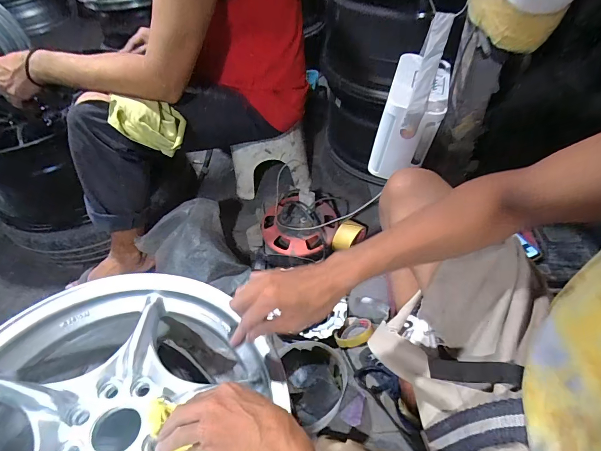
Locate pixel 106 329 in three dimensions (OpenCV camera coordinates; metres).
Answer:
(-0.303, 0.163, 0.527)

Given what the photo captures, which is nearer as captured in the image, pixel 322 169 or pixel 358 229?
pixel 358 229

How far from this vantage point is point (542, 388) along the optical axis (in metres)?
0.310

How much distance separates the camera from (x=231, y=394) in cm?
35.0

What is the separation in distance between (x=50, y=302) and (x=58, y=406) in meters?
0.147

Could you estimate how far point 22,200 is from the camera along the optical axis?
2.680 ft

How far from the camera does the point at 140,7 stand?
1.101 meters

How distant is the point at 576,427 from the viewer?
10.58 inches

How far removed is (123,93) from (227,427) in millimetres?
584

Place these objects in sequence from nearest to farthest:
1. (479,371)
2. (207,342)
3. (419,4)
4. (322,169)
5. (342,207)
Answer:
(479,371) → (207,342) → (419,4) → (342,207) → (322,169)

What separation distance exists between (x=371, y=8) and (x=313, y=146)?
470 millimetres

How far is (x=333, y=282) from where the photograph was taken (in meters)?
0.398

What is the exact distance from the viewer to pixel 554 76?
92.1 cm

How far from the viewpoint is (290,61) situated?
2.386ft

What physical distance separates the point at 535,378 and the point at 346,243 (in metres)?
0.570

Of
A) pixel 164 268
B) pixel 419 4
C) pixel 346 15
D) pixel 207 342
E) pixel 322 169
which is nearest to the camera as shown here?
pixel 207 342

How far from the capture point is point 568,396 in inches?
11.17

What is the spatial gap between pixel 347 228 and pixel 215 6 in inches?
21.88

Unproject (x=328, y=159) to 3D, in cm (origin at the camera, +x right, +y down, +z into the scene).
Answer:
(9.4, -22.0, 112.1)

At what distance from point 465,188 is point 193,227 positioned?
0.584 m

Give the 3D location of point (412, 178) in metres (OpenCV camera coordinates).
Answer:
(0.170, -0.072, 0.509)

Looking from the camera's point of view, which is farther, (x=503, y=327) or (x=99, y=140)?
(x=99, y=140)

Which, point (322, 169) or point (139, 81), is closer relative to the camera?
point (139, 81)
